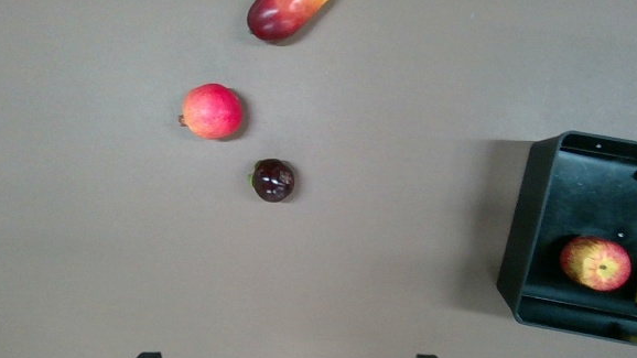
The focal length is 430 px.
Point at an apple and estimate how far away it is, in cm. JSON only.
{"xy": [595, 264], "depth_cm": 54.9}
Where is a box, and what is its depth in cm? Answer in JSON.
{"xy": [531, 221], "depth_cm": 53.5}
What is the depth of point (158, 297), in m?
0.683
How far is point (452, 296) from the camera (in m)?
0.639
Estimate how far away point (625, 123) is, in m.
0.581
